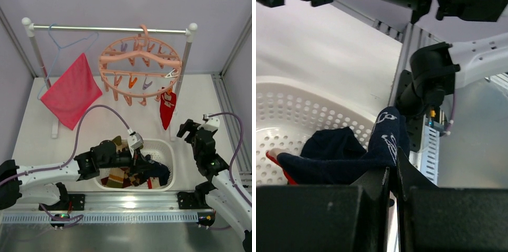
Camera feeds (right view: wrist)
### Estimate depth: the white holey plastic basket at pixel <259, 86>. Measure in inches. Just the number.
10.1

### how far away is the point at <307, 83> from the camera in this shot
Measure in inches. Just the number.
15.0

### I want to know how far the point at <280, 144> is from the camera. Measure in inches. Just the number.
12.2

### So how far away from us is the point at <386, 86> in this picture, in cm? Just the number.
45.5

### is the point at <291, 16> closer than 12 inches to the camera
no

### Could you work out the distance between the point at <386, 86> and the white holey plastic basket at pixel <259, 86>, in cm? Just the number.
25.6

